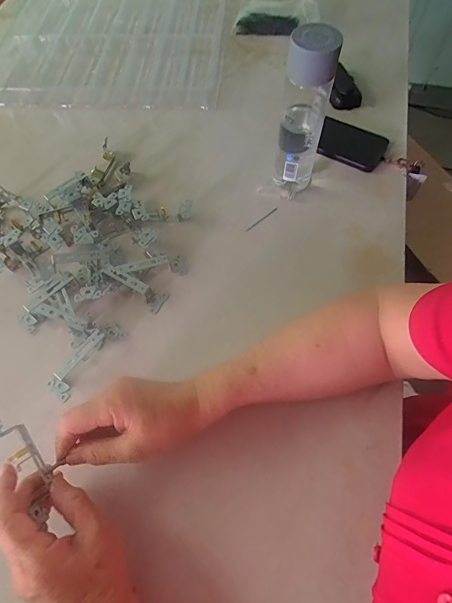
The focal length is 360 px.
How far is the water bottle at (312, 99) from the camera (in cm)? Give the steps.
Edge pixels: (323, 23), (283, 193)
Physical size: about 22.4 cm
Size in the image = sqrt((323 - 283)^2 + (193 - 23)^2) = 175 px
Distance = focal length * physical size / size in the image = 360 * 22.4 / 175 = 46.1 cm
